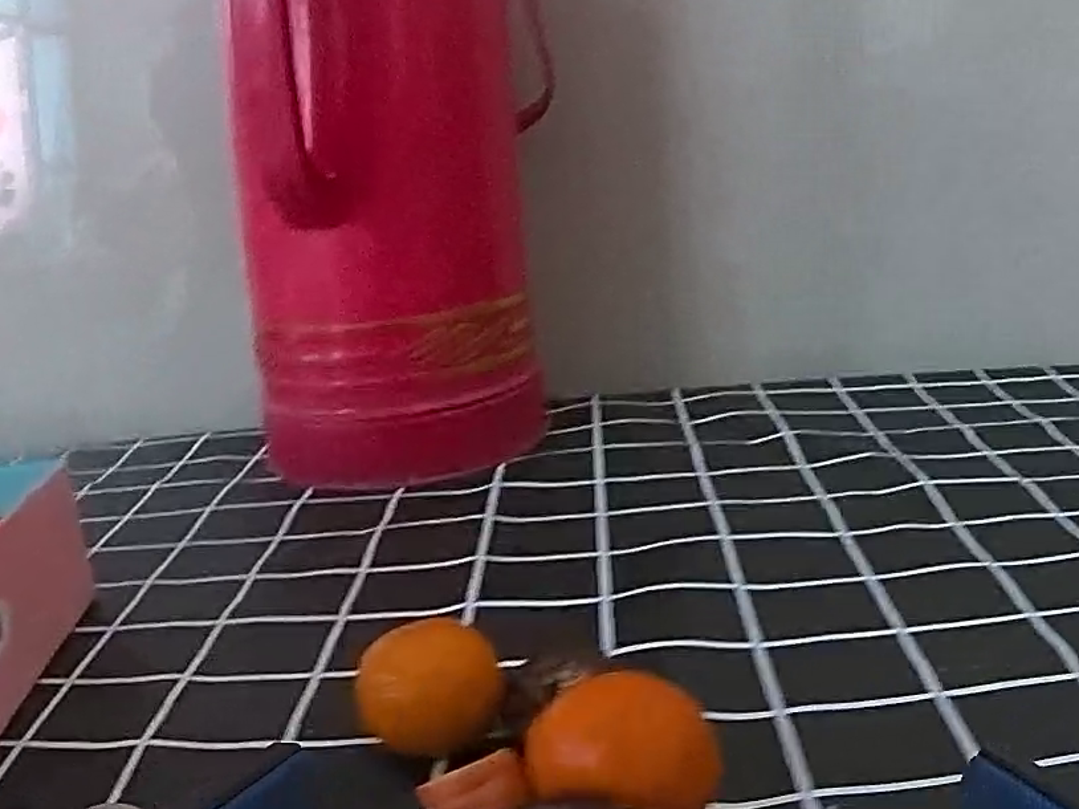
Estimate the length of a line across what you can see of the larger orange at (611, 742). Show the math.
Real size ≈ 4.1 cm
Edges: (535, 717), (720, 779)
Apparent size = √((720 - 535)² + (779 - 717)²) = 195 px
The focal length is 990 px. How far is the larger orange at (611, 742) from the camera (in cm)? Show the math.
Distance = focal length · real size / apparent size = 990 · 4.1 / 195 = 20.8 cm
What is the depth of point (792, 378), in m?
0.593
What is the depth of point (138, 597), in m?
0.349
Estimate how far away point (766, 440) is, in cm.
47.3
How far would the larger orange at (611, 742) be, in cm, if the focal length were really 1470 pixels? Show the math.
Distance = focal length · real size / apparent size = 1470 · 4.1 / 195 = 30.9 cm
